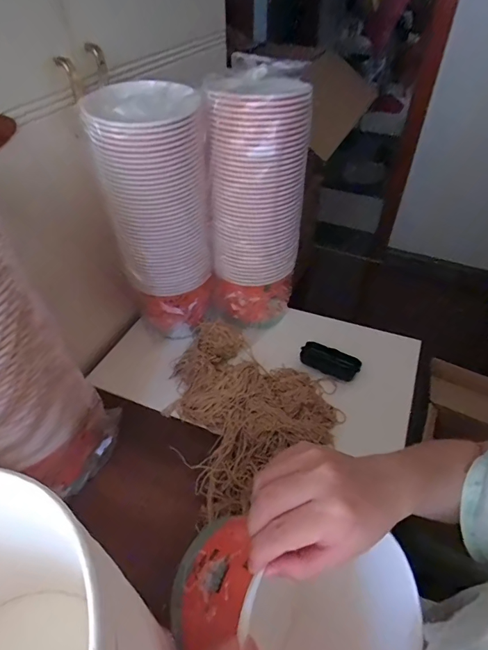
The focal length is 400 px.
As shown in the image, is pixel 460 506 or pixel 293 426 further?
pixel 293 426

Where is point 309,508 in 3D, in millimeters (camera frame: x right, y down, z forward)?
(39, 109, 234)

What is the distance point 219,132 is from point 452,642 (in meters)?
0.599

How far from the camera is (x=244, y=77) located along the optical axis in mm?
607

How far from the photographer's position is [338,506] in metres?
0.230

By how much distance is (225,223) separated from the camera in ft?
2.193

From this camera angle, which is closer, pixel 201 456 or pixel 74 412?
pixel 74 412

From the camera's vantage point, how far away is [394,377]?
839 millimetres

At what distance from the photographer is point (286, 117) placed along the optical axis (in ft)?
1.839

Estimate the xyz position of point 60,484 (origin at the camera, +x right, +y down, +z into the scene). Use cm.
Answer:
(-26.5, 23.1, 57.3)

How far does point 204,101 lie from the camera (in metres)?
0.551

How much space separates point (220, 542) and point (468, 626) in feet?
0.584

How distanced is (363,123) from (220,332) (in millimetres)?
410

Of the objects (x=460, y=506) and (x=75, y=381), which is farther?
(x=75, y=381)

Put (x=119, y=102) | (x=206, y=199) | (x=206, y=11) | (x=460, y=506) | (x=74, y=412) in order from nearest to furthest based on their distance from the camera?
(x=460, y=506)
(x=74, y=412)
(x=119, y=102)
(x=206, y=199)
(x=206, y=11)

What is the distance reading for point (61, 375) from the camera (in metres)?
0.466

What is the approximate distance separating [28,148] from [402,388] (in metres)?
0.830

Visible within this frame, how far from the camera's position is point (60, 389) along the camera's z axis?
0.469m

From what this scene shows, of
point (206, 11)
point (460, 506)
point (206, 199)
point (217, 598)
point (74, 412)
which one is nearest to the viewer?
point (217, 598)

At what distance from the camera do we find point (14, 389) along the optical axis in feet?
1.343

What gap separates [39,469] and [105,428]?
0.099 metres

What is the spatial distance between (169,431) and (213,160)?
441 mm

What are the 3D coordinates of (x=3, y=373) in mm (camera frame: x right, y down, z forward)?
(-239, 49, 394)
